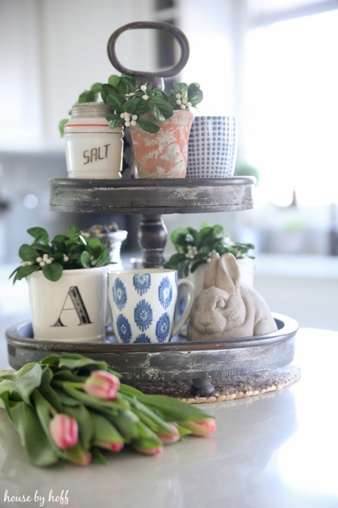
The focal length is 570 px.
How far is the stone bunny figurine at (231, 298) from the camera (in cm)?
87.6
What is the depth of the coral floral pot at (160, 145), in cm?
86.1
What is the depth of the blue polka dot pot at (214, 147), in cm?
91.2
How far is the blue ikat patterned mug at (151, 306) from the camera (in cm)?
84.4
